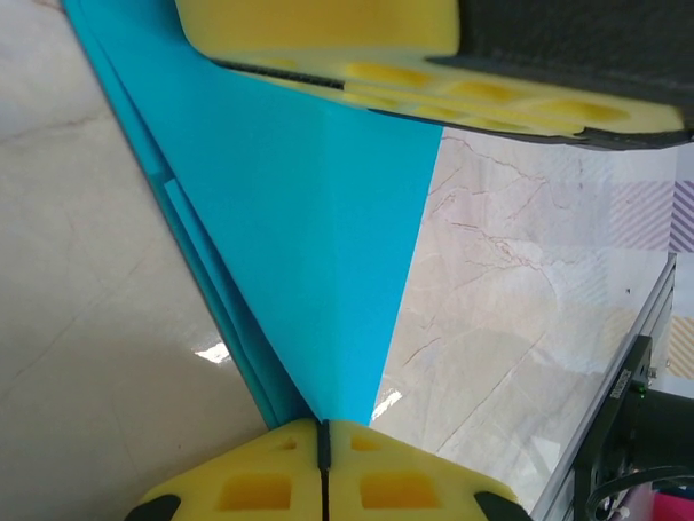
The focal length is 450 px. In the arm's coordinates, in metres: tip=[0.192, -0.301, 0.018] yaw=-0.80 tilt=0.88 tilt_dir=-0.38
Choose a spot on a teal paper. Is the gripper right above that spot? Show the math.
Teal paper: at (296, 189)
Spot straight below the gripper: (306, 438)
Gap right in the picture ≈ -0.007 m
Gap up in the picture ≈ 0.052 m
Picture right, in the arm's axes = (cos(yaw), sin(yaw)) = (cos(-0.80), sin(-0.80)) = (0.697, -0.717)
Picture up, in the arm's axes = (-sin(yaw), cos(yaw)) = (0.717, 0.697)
Move = gap right · picture right + gap up · picture up = -0.007 · (0.697, -0.717) + 0.052 · (0.717, 0.697) = (0.032, 0.041) m
New position = tip + move = (0.192, -0.301) + (0.032, 0.041) = (0.224, -0.260) m
Length of the move = √(0.032² + 0.041²) = 0.052 m
Lined up (within 0.02 m)? 0.052 ≥ 0.02, so no
